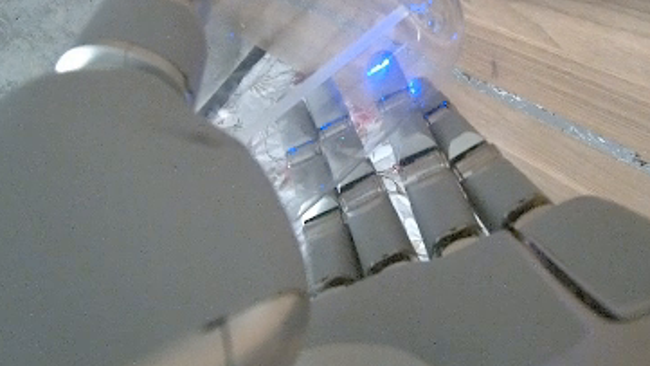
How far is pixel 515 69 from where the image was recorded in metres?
0.267

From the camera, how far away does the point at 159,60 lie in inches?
3.18

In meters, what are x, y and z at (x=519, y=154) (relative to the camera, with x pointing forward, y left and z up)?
(0.371, -0.192, 0.026)

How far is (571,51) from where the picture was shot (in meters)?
0.212

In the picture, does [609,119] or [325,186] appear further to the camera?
[609,119]

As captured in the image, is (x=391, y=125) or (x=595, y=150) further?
(x=595, y=150)

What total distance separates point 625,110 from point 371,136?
0.607 ft

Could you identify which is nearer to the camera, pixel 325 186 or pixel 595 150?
pixel 325 186

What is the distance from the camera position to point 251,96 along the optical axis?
0.444 feet

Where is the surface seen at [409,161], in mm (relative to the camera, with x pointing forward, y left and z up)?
(124, -27, 6)

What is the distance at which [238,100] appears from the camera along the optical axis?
0.444ft

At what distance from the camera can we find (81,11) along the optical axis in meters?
0.824

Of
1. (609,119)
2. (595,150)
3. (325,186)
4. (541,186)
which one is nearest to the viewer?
(325,186)

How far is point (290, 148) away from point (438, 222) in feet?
0.183

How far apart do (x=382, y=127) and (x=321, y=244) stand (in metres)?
0.041

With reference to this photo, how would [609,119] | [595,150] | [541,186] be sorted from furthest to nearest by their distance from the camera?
1. [541,186]
2. [595,150]
3. [609,119]

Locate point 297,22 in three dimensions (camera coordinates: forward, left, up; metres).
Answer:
(0.129, 0.008, 0.047)

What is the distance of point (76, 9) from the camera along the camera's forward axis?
0.816 meters

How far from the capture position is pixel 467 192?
0.111 meters

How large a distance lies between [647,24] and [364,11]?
0.460ft

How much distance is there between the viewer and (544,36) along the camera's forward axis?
0.219 meters

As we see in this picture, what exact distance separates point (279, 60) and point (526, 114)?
24.6cm

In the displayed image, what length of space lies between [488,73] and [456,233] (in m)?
0.234
